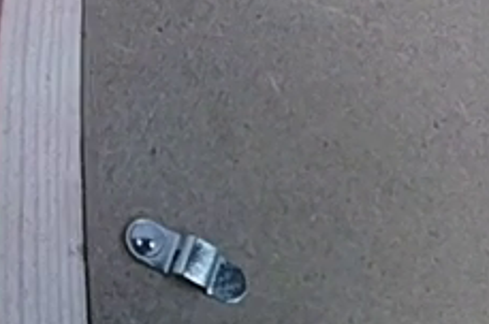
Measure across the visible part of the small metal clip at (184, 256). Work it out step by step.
Actual size ≈ 2.6 cm
Edges: (126, 229), (246, 286)
Size in the image = √((246 - 126)² + (286 - 229)²) = 133 px
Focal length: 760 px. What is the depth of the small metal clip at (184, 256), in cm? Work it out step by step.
Depth = focal length × actual size / size in the image = 760 × 2.6 / 133 = 14.9 cm
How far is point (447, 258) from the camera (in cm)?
17.8
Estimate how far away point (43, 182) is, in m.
0.124
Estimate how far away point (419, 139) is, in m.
0.184
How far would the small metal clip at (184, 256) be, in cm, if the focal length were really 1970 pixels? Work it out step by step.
Depth = focal length × actual size / size in the image = 1970 × 2.6 / 133 = 38.5 cm
